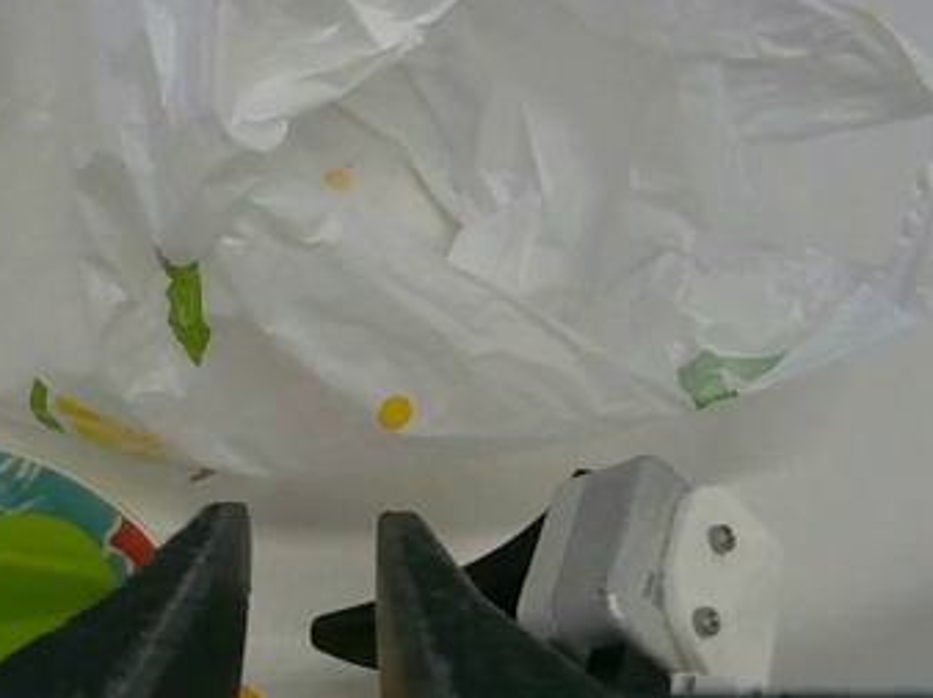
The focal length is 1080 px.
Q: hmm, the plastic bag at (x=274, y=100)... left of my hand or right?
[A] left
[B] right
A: [A]
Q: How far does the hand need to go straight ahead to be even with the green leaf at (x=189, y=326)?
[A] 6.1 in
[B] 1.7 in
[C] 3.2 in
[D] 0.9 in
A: [A]
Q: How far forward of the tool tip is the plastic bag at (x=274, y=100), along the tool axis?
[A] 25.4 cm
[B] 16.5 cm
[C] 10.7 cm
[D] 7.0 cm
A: [B]
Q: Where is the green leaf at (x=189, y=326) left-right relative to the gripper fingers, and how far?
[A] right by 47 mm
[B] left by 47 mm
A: [B]
